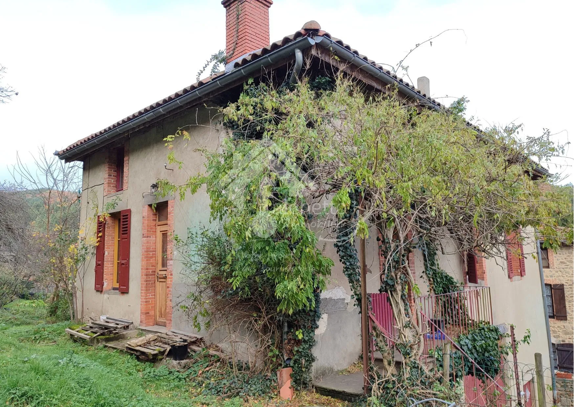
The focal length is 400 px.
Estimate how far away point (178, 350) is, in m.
6.117
